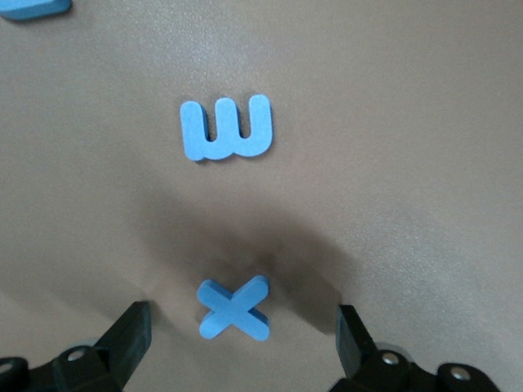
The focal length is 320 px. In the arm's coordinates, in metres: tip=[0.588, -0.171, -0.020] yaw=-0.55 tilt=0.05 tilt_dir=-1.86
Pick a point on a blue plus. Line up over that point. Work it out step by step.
Blue plus: pixel (231, 309)
Where the gripper would land: (244, 319)
Error right in the image ≈ -0.004 m
Error up in the image ≈ 0.016 m
Image right, in the arm's axes = (cos(yaw), sin(yaw)) = (cos(-0.55), sin(-0.55)) = (0.853, -0.523)
Image up, in the arm's axes = (-sin(yaw), cos(yaw)) = (0.523, 0.853)
Move = error right × image right + error up × image up = -0.004 × (0.853, -0.523) + 0.016 × (0.523, 0.853) = (0.005, 0.016) m
New position = tip + move = (0.588, -0.171) + (0.005, 0.016) = (0.593, -0.155) m
Distance to move = √(0.005² + 0.016²) = 0.017 m
Lined up before the move (within 0.02 m)? 0.017 < 0.02, so yes
